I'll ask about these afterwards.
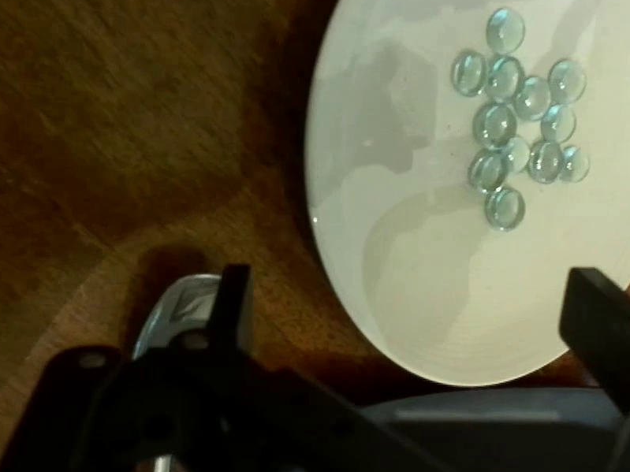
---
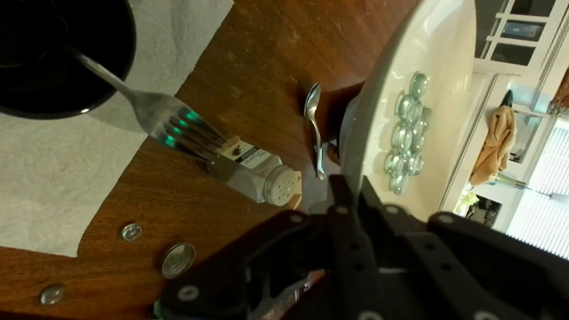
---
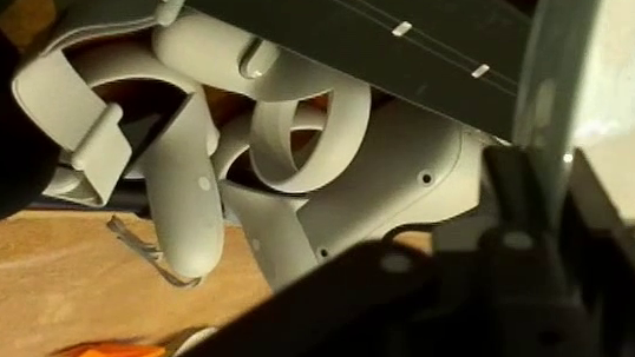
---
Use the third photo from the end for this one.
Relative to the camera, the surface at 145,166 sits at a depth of 200 mm.
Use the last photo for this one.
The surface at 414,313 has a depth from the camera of 117 mm.
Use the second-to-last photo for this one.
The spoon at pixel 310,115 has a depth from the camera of 475 mm.
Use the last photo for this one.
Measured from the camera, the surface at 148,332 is 836 mm away.
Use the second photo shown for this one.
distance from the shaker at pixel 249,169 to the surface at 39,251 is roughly 177 mm
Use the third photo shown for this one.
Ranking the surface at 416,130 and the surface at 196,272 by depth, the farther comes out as the surface at 416,130.
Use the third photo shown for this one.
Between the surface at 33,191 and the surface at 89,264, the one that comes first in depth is the surface at 33,191.
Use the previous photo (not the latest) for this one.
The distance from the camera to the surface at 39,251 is 253 mm.
